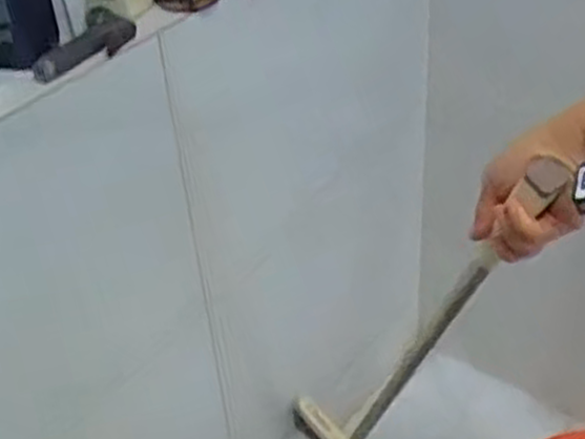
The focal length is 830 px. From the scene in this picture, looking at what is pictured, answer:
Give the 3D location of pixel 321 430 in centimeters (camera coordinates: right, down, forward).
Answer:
(4.7, 33.9, 135.5)

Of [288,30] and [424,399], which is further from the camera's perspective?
[424,399]

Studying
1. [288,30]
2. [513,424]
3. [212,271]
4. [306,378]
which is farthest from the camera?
[513,424]

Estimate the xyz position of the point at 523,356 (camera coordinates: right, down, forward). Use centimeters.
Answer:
(44.9, 26.6, 164.3)

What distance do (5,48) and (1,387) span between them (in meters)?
0.48

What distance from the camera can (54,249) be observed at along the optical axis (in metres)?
0.97

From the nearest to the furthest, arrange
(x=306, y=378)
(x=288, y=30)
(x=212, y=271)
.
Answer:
(x=288, y=30) → (x=212, y=271) → (x=306, y=378)

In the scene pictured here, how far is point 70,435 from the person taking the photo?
3.818ft

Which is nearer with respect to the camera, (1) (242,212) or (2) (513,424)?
(1) (242,212)

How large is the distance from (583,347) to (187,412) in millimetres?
821

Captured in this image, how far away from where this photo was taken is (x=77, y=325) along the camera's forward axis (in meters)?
1.08

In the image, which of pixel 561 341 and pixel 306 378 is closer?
pixel 306 378

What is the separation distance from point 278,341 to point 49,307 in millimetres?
452

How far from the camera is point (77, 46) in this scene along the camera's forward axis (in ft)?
2.65

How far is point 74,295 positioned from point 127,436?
28.9 cm

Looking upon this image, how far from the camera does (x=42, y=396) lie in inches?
43.77

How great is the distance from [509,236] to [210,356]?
2.455ft

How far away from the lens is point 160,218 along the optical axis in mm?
1067

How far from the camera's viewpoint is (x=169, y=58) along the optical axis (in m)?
0.90

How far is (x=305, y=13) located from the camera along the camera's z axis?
111.6 cm

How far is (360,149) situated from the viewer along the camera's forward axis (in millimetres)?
1352

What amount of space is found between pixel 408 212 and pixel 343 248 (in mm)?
160

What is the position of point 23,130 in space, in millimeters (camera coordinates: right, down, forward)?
(-256, -85, 780)
